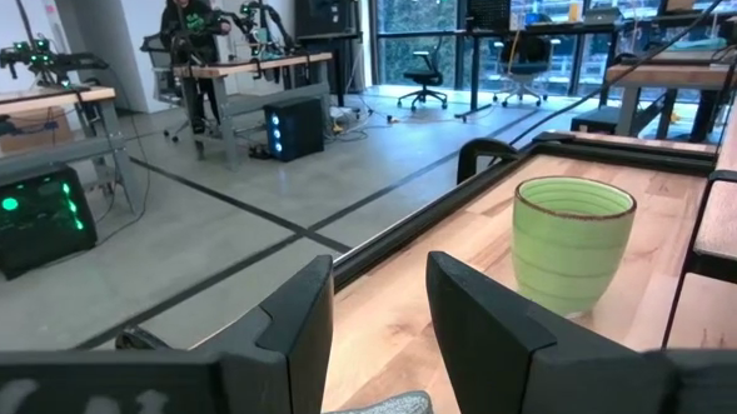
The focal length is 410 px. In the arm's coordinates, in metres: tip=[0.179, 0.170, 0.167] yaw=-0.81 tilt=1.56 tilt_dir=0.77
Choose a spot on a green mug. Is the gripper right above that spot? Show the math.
Green mug: pixel (571, 243)
Where the gripper would land: below the picture
Error right in the picture ≈ 0.158 m
Error up in the picture ≈ 0.179 m
Picture right, in the arm's axes = (cos(yaw), sin(yaw)) = (cos(-0.81), sin(-0.81)) = (0.689, -0.724)
Picture up, in the arm's axes = (-sin(yaw), cos(yaw)) = (0.724, 0.689)
Move = error right × picture right + error up × picture up = 0.158 × (0.689, -0.724) + 0.179 × (0.724, 0.689) = (0.238, 0.009) m
Goal = tip + move = (0.179, 0.170) + (0.238, 0.009) = (0.417, 0.179) m
Distance to move = √(0.238² + 0.009²) = 0.238 m
Lined up (within 0.02 m)? 0.238 ≥ 0.02, so no
